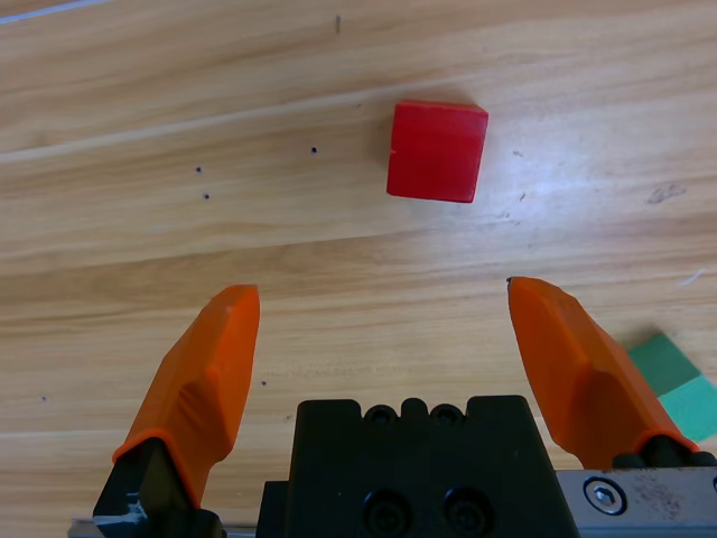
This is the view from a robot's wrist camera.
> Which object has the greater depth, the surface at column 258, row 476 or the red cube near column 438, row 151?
surface at column 258, row 476
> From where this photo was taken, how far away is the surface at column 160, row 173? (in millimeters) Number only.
259
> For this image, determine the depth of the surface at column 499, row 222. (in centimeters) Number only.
24.3
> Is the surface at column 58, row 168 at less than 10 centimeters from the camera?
nope
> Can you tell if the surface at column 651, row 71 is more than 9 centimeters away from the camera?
yep
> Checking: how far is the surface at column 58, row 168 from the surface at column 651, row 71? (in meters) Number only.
0.327
